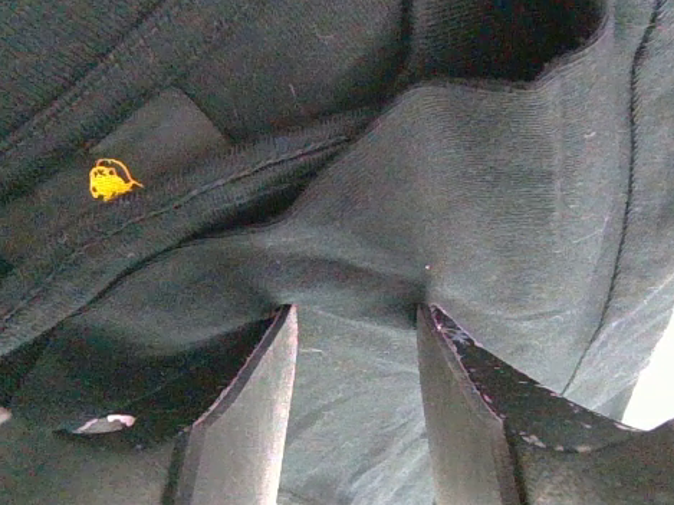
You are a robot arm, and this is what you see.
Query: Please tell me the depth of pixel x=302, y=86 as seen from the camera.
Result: Estimated at 10.2 cm.
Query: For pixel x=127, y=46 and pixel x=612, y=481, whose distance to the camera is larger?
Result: Pixel x=127, y=46 is more distant.
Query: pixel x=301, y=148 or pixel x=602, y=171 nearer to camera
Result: Pretty sure it's pixel x=301, y=148.
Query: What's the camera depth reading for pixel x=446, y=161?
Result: I'd estimate 11.6 cm.
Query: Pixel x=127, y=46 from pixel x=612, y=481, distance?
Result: Straight line: 8.2 cm.
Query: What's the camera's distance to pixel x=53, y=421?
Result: It's roughly 12.5 cm from the lens.
